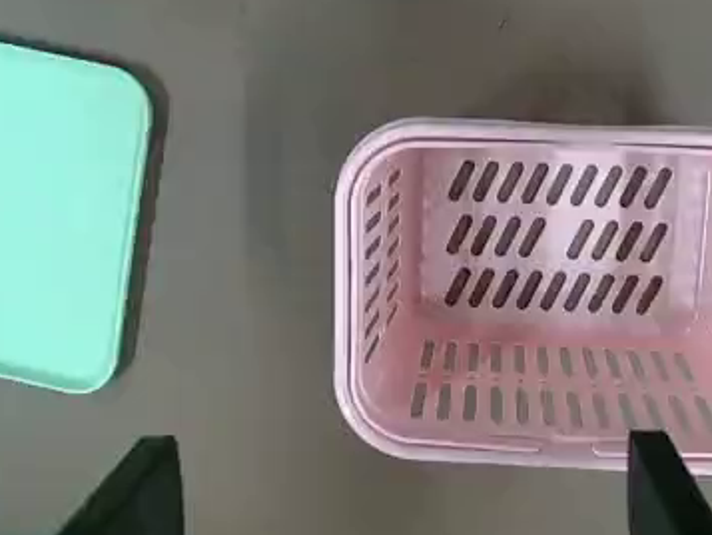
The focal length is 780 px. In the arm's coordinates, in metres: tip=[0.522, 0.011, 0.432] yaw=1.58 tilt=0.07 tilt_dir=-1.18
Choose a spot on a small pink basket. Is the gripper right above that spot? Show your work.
Small pink basket: pixel (555, 292)
Where the gripper would land: (478, 160)
Offset right in the image ≈ 0.058 m
Offset up in the image ≈ -0.102 m
Image right, in the arm's axes = (cos(yaw), sin(yaw)) = (cos(1.58), sin(1.58)) = (-0.009, 1.000)
Image up, in the arm's axes = (-sin(yaw), cos(yaw)) = (-1.000, -0.009)
Move = offset right * image right + offset up * image up = 0.058 * (-0.009, 1.000) + (-0.102) * (-1.000, -0.009) = (0.101, 0.059) m
Goal = tip + move = (0.522, 0.011) + (0.101, 0.059) = (0.623, 0.070) m
Length of the move = sqrt(0.101^2 + 0.059^2) = 0.117 m
Lined up (within 0.02 m)? 0.117 >= 0.02, so no
